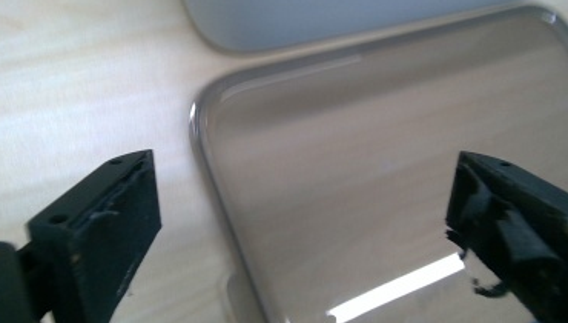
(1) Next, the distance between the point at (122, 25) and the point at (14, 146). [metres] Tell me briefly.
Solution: Looks like 0.081 metres.
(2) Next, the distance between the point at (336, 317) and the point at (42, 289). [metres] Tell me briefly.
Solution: Looks like 0.136 metres.
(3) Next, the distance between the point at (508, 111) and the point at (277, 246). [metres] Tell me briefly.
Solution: Looks like 0.191 metres.
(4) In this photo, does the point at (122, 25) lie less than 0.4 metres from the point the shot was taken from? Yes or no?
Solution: Yes
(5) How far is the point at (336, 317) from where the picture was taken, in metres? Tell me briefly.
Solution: That's 0.164 metres.
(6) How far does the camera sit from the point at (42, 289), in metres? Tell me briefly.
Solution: It's roughly 0.061 metres from the lens.
